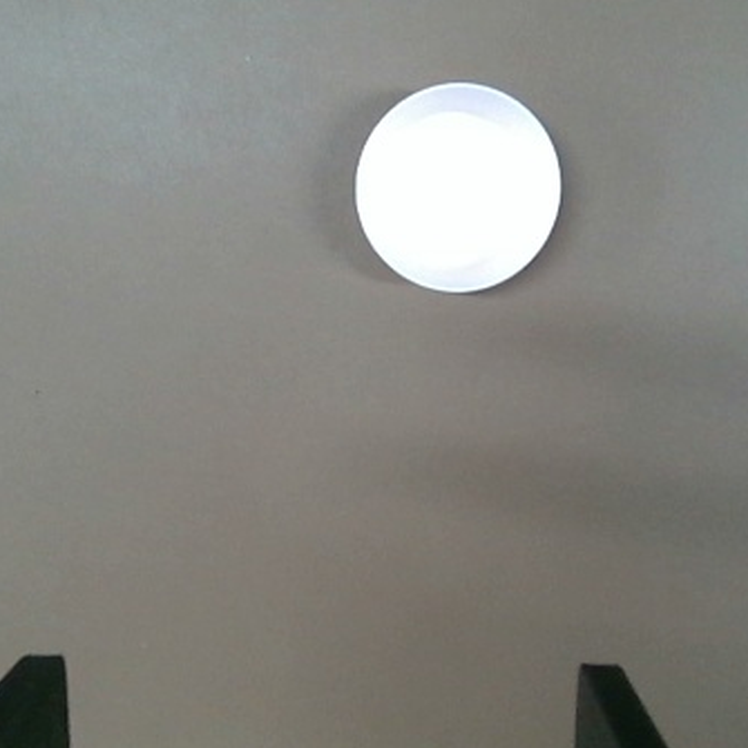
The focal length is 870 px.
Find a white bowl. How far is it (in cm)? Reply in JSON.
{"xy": [456, 177], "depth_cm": 54.4}
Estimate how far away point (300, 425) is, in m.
0.586
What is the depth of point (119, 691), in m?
0.632
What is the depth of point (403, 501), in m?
0.596
